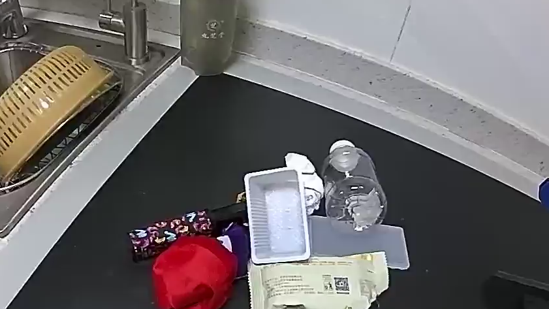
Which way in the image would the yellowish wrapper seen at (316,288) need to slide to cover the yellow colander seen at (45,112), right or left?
left
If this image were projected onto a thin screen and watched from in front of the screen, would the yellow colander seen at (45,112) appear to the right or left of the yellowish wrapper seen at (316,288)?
left
